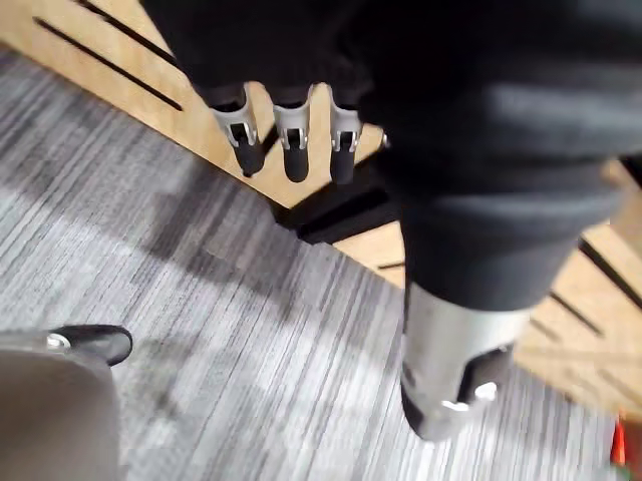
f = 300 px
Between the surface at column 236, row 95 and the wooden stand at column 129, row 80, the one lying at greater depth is the wooden stand at column 129, row 80.
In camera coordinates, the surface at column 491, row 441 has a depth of 851 mm.
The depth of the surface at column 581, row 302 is 498 mm.
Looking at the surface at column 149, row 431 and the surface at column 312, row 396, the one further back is the surface at column 312, row 396.
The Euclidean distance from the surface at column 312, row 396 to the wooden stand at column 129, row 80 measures 687 mm.
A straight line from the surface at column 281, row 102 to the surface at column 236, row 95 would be 22 mm long.
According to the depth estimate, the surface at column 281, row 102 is 126 mm from the camera.
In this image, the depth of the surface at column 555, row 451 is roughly 917 mm.
